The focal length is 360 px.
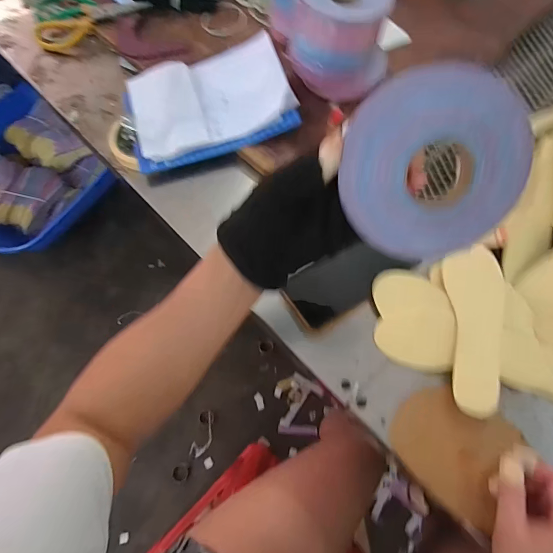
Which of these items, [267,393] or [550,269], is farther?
[267,393]

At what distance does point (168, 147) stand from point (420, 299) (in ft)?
1.199

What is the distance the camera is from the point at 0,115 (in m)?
1.227

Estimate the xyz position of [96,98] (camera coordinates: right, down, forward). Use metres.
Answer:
(-0.273, -0.269, 0.552)

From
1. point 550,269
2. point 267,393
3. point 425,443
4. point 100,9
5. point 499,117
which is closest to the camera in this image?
point 499,117

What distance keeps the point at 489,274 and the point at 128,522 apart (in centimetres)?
103.8

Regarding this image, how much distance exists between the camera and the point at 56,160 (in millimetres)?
1259

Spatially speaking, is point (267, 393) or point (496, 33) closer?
point (496, 33)

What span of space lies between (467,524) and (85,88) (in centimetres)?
73.3

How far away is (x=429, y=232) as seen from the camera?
0.776 feet

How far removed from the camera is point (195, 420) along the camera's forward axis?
3.418ft

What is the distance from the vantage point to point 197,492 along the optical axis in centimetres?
95.5

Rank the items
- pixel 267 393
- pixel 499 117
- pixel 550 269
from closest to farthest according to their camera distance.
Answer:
pixel 499 117, pixel 550 269, pixel 267 393

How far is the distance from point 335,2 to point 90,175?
1120mm

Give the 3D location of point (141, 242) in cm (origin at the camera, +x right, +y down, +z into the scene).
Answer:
(-49.7, -12.4, 134.0)

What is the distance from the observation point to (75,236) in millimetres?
1183

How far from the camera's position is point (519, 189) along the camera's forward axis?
22.4cm

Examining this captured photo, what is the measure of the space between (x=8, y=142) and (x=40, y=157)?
0.131 meters

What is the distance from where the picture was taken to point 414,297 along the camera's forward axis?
1.330 ft

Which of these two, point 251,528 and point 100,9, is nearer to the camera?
point 251,528

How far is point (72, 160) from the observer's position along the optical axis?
1.271 metres

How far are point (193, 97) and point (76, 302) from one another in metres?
0.929

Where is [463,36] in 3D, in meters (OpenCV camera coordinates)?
(0.309, -0.395, 0.600)
